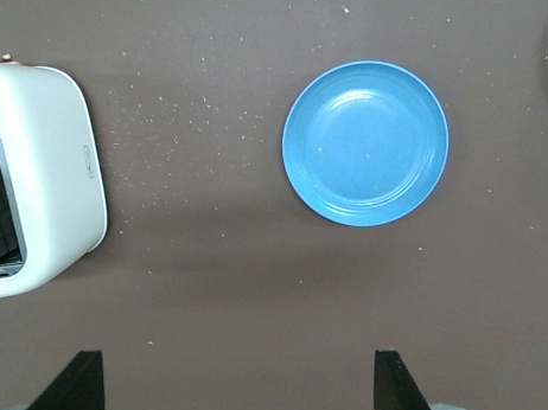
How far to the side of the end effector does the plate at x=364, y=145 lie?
Close to 12.6 centimeters to the right.

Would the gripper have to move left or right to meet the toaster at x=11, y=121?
Left for the toaster at x=11, y=121.

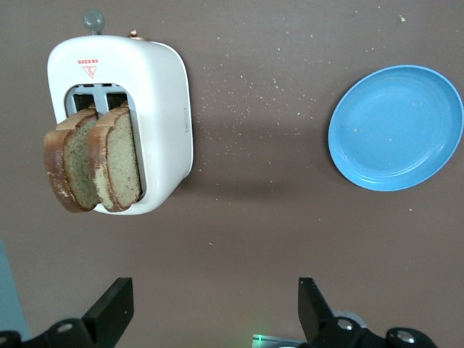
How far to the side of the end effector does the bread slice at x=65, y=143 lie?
Close to 16.0 centimeters to the left.

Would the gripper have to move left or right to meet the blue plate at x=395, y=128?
Right for the blue plate at x=395, y=128.

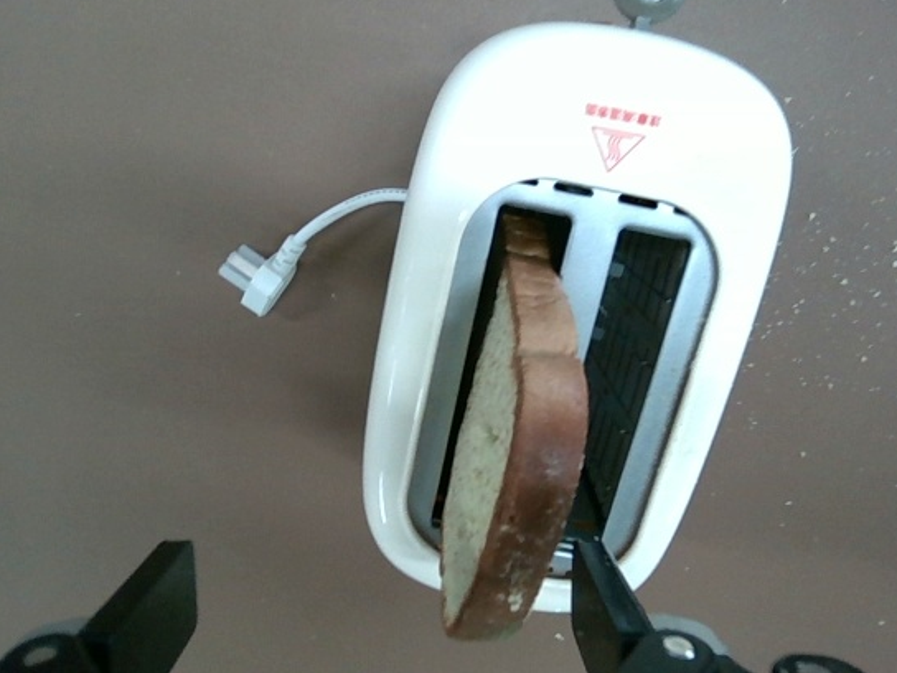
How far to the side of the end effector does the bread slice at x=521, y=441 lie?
Close to 3.4 centimeters to the right.

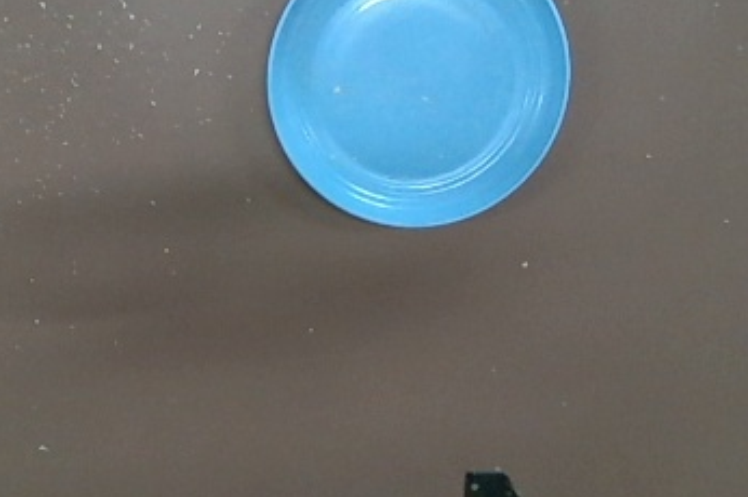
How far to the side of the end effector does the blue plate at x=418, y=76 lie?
Close to 10.7 centimeters to the right.

